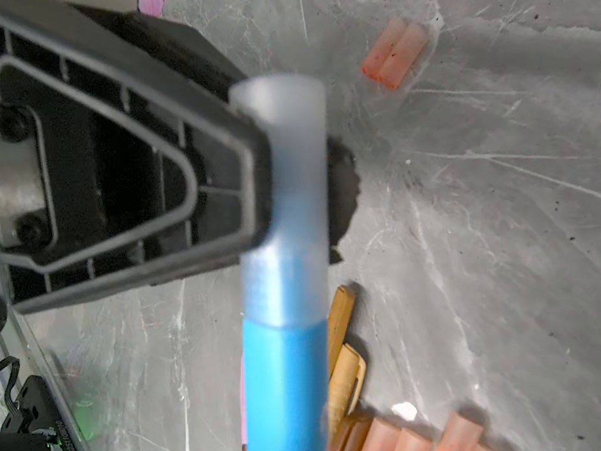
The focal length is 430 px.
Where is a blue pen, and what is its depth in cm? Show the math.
Location: (283, 100)
Edges: (245, 375), (327, 371)
Size in pixels = sqrt((327 - 245)**2 + (375 - 371)**2) = 82 px
Physical size ~ 1.3 cm
Distance = focal length * physical size / size in pixels = 430 * 1.3 / 82 = 6.8 cm
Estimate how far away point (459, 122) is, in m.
0.25
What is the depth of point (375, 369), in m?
0.24
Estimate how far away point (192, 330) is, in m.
0.34
